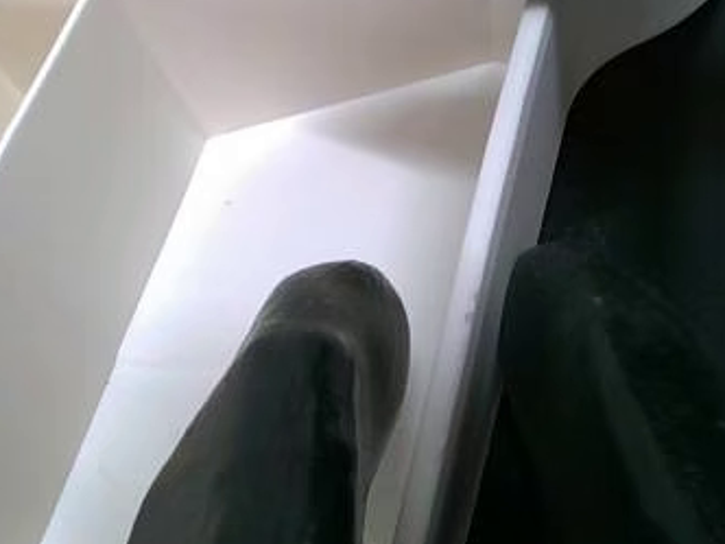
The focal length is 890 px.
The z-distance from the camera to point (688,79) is 11.7 centimeters.
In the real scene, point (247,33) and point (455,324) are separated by 6.4 centimeters, point to point.
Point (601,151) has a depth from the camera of 11.6 centimeters.
